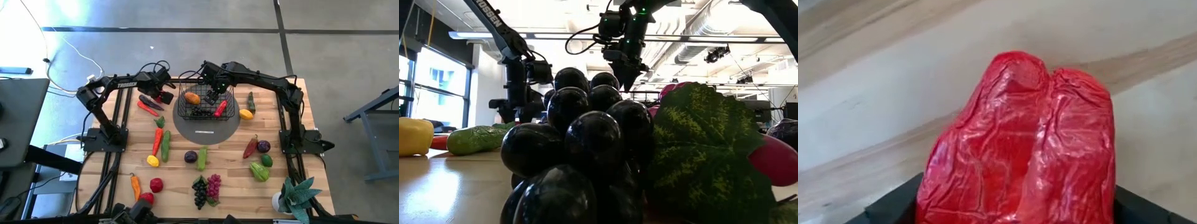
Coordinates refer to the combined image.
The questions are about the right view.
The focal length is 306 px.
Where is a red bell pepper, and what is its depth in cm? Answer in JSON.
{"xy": [1025, 180], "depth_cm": 8.0}
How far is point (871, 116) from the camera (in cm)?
13.6
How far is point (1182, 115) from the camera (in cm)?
12.2
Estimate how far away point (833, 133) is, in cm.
13.9
